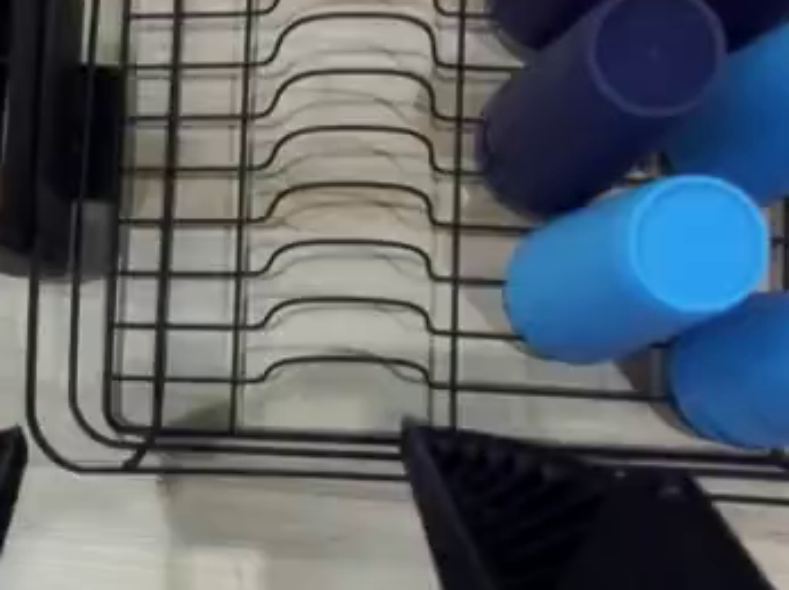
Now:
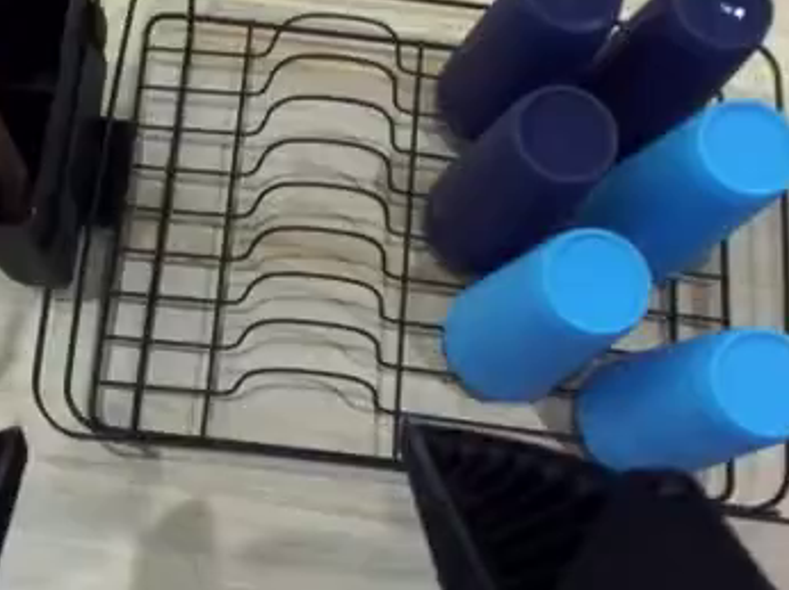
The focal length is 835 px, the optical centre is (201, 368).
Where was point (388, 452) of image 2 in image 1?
hidden
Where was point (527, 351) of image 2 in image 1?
[608, 325]
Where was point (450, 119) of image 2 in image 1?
[506, 20]
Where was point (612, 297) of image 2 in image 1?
[715, 264]
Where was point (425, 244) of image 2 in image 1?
[479, 179]
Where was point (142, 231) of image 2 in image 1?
[145, 196]
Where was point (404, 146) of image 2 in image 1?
[449, 60]
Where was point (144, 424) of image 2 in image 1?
[168, 421]
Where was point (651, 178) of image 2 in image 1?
[766, 84]
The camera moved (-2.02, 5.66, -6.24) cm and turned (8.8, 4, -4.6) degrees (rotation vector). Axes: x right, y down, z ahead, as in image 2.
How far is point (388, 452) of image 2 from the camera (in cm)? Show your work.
Same point in image 1: hidden, so can't triangulate
Estimated depth ≈ 49.0 cm
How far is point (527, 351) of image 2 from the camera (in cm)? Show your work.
Same point in image 1: (608, 325)
Lens distortion: small
Without the rotation = (608, 325) rotated by (-8.8, -4, 4.6) degrees = (538, 483)
Disparity in y = 483 − 351 = 132 px
Pixels from centre = 483 − 368 = 115 px
Depth = (focal length × move down − pixels from centre × move ahead) / disparity = (835 × 5.66 − 115 × (-6.24)) / 132 = (4726.1 − (-717.6)) / 132 = 5443.7 / 132 = 41.2 cm
